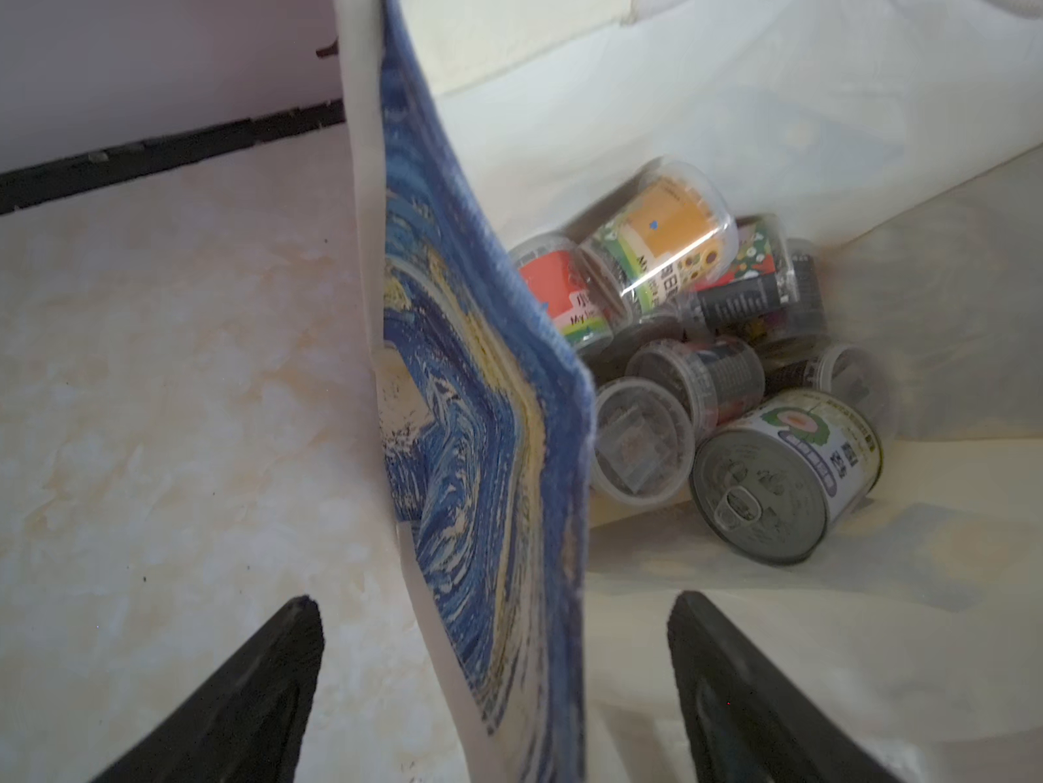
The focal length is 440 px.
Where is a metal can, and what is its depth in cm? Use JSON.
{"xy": [785, 474], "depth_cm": 23.6}
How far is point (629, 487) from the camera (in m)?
0.263
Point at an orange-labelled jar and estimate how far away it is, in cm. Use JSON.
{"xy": [659, 230], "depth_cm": 22.7}
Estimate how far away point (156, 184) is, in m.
0.345
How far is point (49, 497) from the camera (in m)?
0.294
